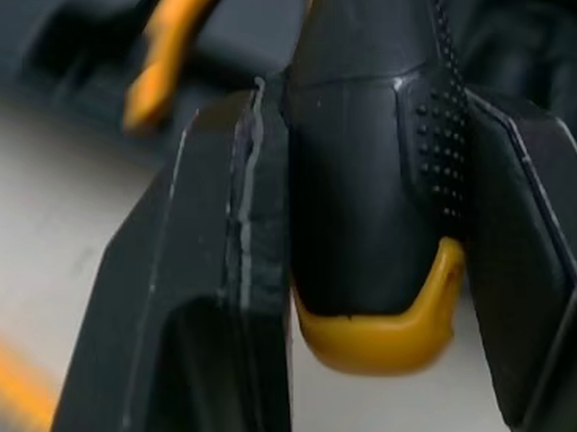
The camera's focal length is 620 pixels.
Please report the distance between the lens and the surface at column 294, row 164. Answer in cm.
Approx. 7.9 centimeters

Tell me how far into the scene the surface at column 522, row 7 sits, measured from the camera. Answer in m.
Approx. 0.165 meters

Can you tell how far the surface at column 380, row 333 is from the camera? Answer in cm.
Approx. 7.4 centimeters

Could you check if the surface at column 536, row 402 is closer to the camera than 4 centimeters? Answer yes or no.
No

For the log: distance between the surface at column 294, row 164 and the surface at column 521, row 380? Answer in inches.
Approx. 1.4 inches

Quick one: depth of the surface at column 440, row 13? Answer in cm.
Approx. 8.9 centimeters

